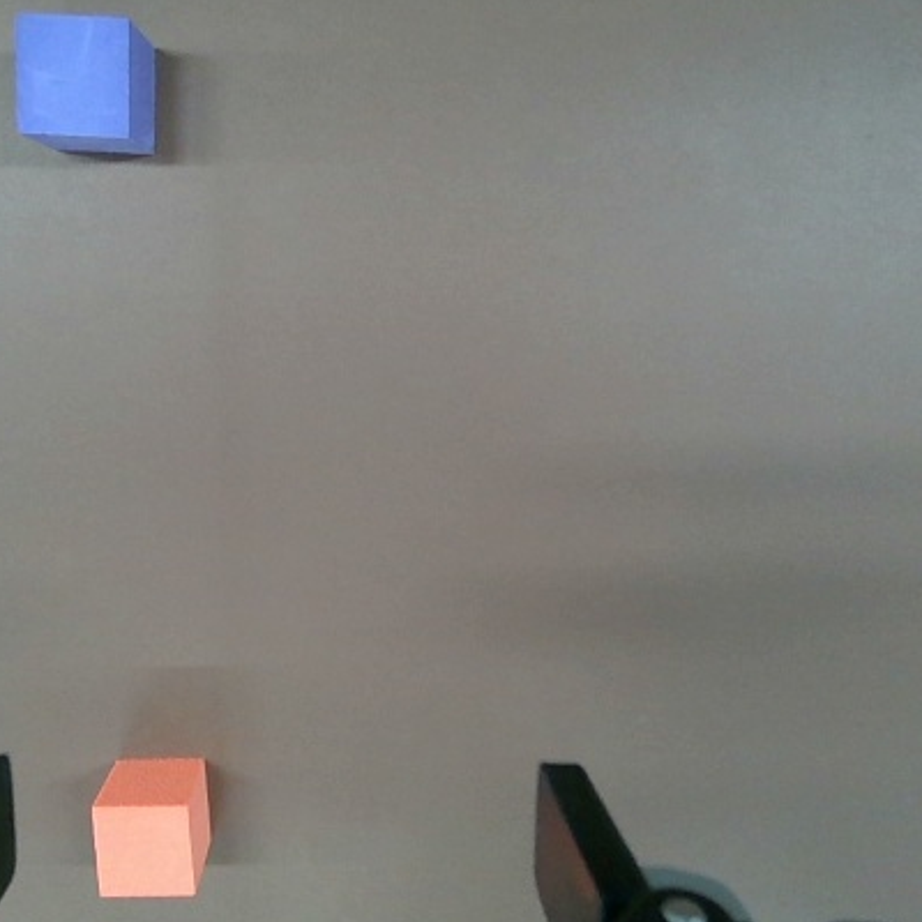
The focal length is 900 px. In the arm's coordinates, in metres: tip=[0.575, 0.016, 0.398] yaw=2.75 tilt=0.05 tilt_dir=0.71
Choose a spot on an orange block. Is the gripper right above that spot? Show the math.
Orange block: pixel (148, 810)
Where the gripper would land: (334, 446)
Gap right in the image ≈ -0.116 m
Gap up in the image ≈ -0.217 m
Image right, in the arm's axes = (cos(yaw), sin(yaw)) = (cos(2.75), sin(2.75)) = (-0.924, 0.382)
Image up, in the arm's axes = (-sin(yaw), cos(yaw)) = (-0.382, -0.924)
Move = gap right × image right + gap up × image up = -0.116 × (-0.924, 0.382) + (-0.217) × (-0.382, -0.924) = (0.190, 0.156) m
New position = tip + move = (0.575, 0.016) + (0.190, 0.156) = (0.765, 0.172) m
Distance to move = √(0.190² + 0.156²) = 0.246 m
Lined up (within 0.02 m)? 0.246 ≥ 0.02, so no
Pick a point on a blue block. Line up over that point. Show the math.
Blue block: pixel (88, 70)
Where the gripper would land: (334, 446)
Gap right in the image ≈ -0.125 m
Gap up in the image ≈ 0.210 m
Image right, in the arm's axes = (cos(yaw), sin(yaw)) = (cos(2.75), sin(2.75)) = (-0.924, 0.382)
Image up, in the arm's axes = (-sin(yaw), cos(yaw)) = (-0.382, -0.924)
Move = gap right × image right + gap up × image up = -0.125 × (-0.924, 0.382) + 0.210 × (-0.382, -0.924) = (0.035, -0.242) m
New position = tip + move = (0.575, 0.016) + (0.035, -0.242) = (0.610, -0.226) m
Distance to move = √(0.035² + (-0.242)²) = 0.245 m
Already lined up (within 0.02 m)? 0.245 ≥ 0.02, so no
